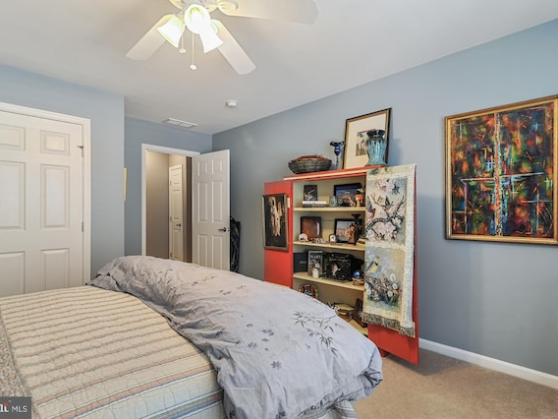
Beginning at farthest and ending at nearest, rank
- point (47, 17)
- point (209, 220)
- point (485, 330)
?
point (209, 220)
point (485, 330)
point (47, 17)

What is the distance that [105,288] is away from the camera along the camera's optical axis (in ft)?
7.16

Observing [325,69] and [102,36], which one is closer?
[102,36]

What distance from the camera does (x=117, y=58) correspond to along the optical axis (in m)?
2.65

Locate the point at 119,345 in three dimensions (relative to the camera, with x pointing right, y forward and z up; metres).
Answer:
(-0.62, 1.26, -0.53)

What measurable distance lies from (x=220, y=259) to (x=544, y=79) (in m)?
3.76

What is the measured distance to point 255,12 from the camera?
174 centimetres

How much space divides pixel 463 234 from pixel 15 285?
384 centimetres

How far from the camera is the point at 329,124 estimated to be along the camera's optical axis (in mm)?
3531

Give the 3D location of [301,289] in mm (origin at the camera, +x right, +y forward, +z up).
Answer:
(237, 3495, -862)

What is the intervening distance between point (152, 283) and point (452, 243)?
7.54 feet

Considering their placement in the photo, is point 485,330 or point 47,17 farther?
point 485,330

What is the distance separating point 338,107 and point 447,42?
1.20 metres

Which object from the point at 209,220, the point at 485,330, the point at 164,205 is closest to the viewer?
the point at 485,330

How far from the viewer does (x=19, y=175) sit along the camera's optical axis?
9.40ft

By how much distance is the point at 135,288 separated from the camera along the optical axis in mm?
1989

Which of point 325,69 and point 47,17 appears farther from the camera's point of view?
point 325,69

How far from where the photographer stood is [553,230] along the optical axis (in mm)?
2188

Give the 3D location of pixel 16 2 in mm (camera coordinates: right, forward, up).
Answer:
(-1586, 1955, 1248)

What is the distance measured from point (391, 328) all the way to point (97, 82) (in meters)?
3.41

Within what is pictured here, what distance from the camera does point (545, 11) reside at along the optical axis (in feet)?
6.86

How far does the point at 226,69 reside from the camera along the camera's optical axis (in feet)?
9.31

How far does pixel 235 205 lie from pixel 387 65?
278cm
